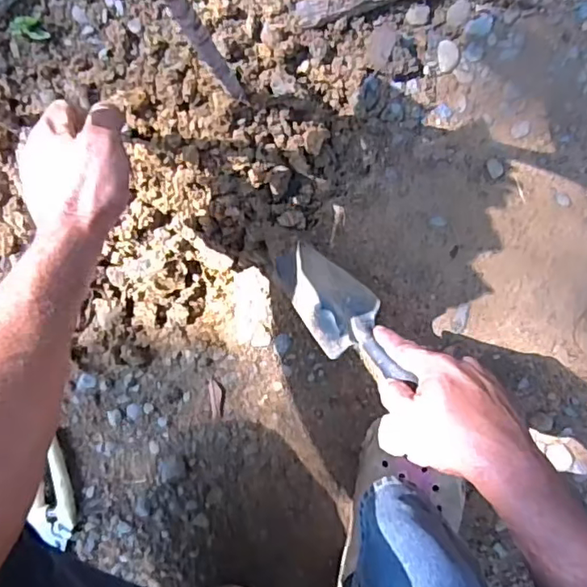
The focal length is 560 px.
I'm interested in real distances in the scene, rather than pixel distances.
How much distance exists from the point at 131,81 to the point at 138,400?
0.32m

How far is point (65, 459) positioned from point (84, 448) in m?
0.02

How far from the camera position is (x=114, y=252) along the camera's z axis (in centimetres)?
58.8

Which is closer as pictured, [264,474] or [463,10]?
[463,10]

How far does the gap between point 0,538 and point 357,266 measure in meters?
0.38

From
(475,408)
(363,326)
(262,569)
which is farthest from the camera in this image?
(262,569)

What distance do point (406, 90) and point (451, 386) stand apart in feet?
1.01

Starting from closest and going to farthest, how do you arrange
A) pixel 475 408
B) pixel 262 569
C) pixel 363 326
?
pixel 475 408 → pixel 363 326 → pixel 262 569

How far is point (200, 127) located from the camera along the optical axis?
540 millimetres

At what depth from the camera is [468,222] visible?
1.822 feet

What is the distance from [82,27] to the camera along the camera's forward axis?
1.818 feet

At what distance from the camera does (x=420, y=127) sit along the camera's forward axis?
1.809ft

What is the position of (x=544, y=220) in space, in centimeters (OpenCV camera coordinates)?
(25.2, -7.3, 54.5)

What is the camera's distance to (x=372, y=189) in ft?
1.85

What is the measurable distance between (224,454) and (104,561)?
6.51 inches

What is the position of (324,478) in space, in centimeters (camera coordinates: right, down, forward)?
(3.3, 19.1, 58.9)

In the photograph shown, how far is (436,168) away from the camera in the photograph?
0.56 metres

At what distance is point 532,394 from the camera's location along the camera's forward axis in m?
0.56

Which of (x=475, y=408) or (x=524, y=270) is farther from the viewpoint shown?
(x=524, y=270)

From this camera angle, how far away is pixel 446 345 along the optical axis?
0.57 metres

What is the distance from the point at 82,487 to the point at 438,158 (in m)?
0.50

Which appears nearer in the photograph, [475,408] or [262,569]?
[475,408]

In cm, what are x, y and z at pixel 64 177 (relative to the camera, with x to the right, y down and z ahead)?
(-15.8, -8.1, 39.8)
